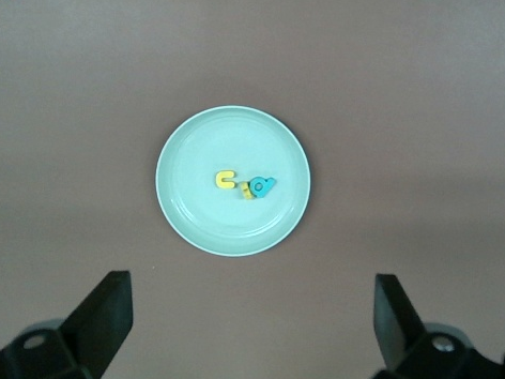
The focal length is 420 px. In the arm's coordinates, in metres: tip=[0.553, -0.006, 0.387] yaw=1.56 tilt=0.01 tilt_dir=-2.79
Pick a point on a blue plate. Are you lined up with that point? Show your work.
Blue plate: pixel (236, 138)
Going straight down, the gripper lands at: (274, 148)
Error right in the picture: about -0.049 m
Error up in the picture: about 0.013 m
Picture right, in the arm's axes = (cos(yaw), sin(yaw)) = (cos(1.56), sin(1.56)) = (0.011, 1.000)
Picture up, in the arm's axes = (-sin(yaw), cos(yaw)) = (-1.000, 0.011)
Move = error right * picture right + error up * picture up = -0.049 * (0.011, 1.000) + 0.013 * (-1.000, 0.011) = (-0.014, -0.049) m
Target = tip + move = (0.553, -0.006) + (-0.014, -0.049) = (0.539, -0.055) m
Length of the move = sqrt((-0.014)^2 + (-0.049)^2) = 0.051 m
Lined up (within 0.02 m)? 0.051 >= 0.02, so no
